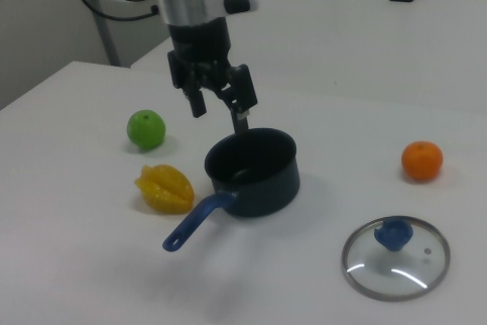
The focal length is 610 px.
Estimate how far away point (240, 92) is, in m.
0.801
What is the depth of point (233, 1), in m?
0.763
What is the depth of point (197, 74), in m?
0.841
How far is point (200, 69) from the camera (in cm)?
83.5
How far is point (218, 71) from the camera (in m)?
0.809
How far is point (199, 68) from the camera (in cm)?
83.6
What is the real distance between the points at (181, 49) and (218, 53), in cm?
4.7
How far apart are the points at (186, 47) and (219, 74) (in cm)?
5.6
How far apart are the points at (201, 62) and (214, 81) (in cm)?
3.7
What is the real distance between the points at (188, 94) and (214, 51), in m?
0.117
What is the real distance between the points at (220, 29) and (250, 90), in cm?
8.8
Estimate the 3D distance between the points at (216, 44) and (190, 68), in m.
0.077
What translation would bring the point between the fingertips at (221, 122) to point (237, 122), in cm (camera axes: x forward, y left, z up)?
-4.5, -2.9, 0.0
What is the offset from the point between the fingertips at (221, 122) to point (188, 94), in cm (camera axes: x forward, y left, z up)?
-0.1, 4.8, 4.1
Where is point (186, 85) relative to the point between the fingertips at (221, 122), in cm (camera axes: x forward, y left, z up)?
-1.8, 4.7, 5.3
